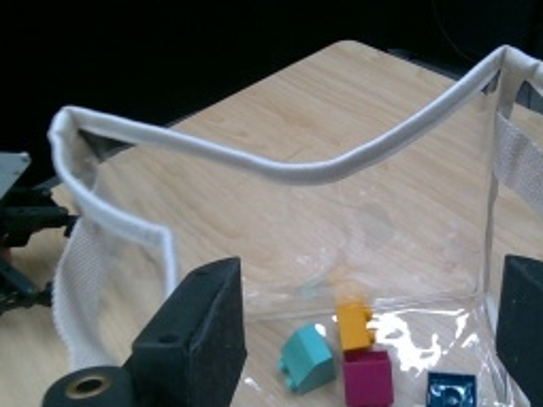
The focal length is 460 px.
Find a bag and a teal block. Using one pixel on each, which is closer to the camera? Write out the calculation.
Bag: pixel (365, 222), depth ≈ 42.9 cm
Teal block: pixel (305, 361), depth ≈ 31.0 cm
Comparison: 31.0 < 42.9
Closer: teal block
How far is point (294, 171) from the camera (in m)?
0.173
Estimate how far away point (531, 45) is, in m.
1.525
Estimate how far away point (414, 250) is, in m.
0.402
